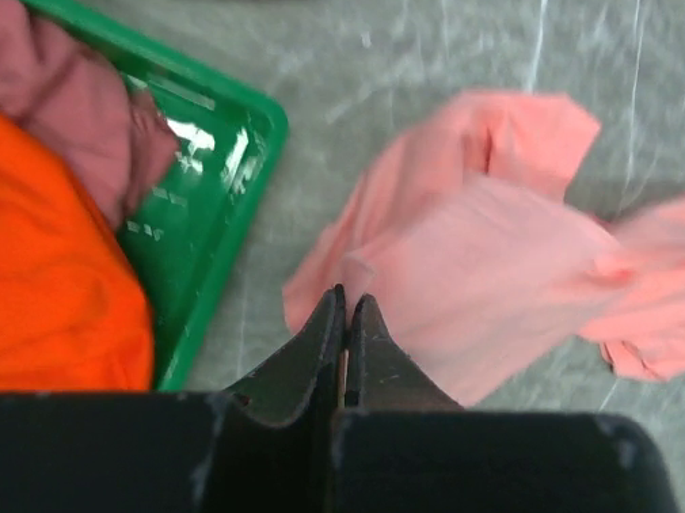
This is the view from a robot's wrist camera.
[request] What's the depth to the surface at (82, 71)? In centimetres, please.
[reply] Close to 29.4cm.
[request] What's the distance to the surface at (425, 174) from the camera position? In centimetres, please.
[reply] It's about 35.0cm away.
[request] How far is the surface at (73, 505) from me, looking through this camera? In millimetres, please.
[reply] 31mm.
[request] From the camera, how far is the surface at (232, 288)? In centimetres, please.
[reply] That's 37.9cm.
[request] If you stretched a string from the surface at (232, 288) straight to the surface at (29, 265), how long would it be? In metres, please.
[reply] About 0.132m, straight-line.
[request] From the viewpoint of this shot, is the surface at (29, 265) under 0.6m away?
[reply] Yes
